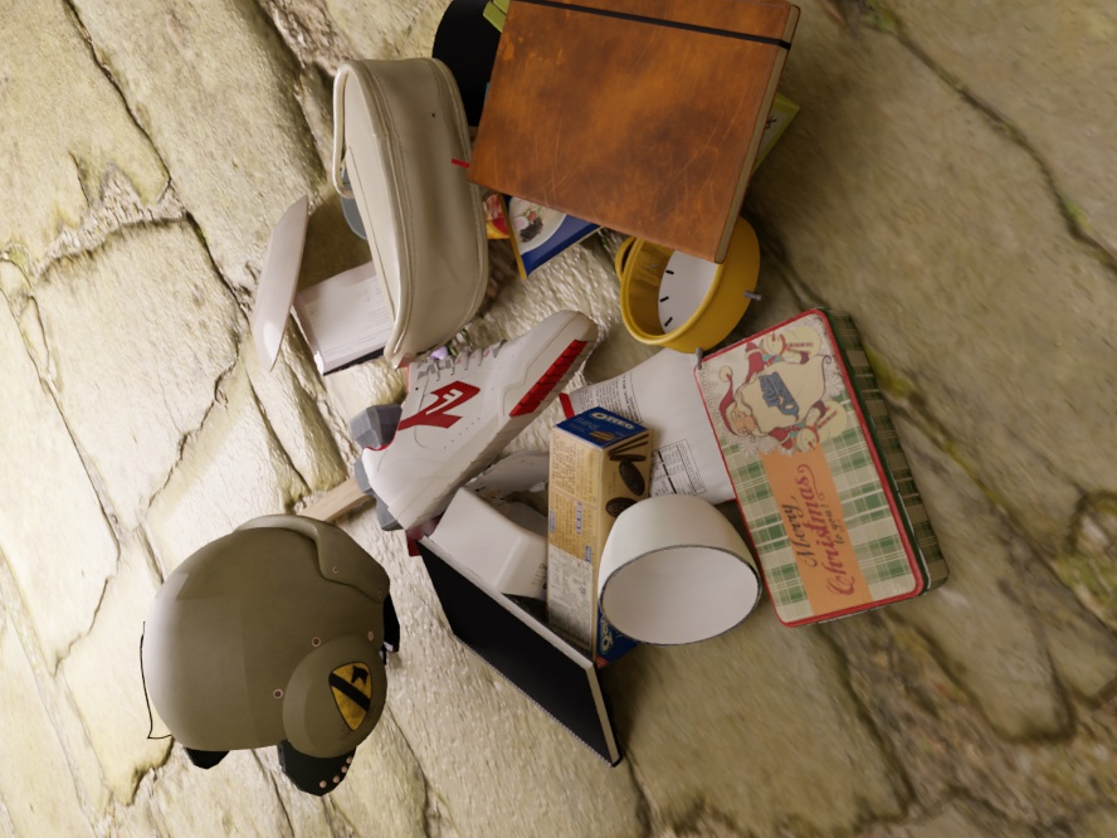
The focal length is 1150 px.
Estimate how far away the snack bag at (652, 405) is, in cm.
91.1
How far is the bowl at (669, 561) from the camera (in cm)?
84.2
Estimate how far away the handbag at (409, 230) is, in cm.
98.6
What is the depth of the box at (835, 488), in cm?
80.4
